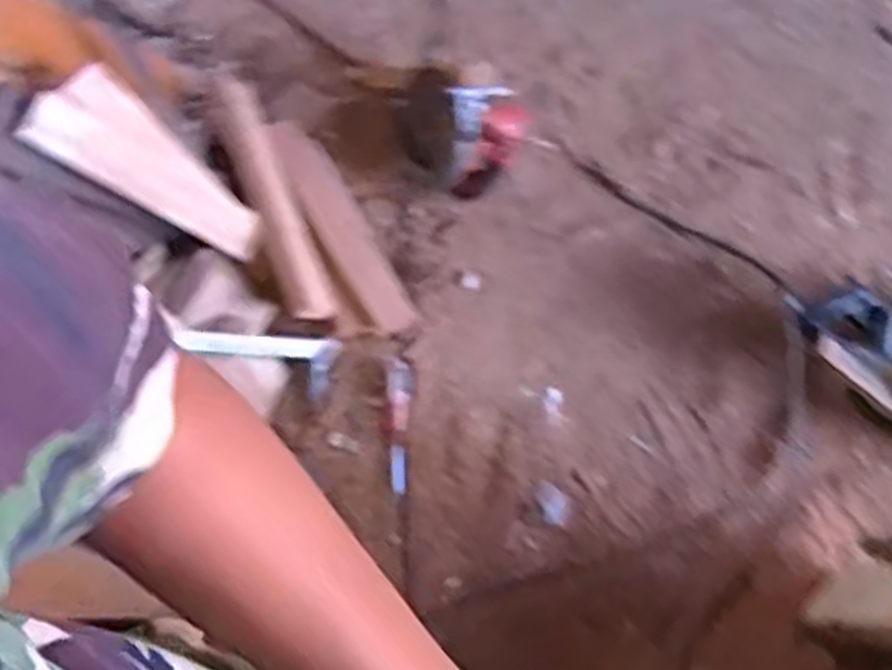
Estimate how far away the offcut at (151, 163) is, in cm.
137.2
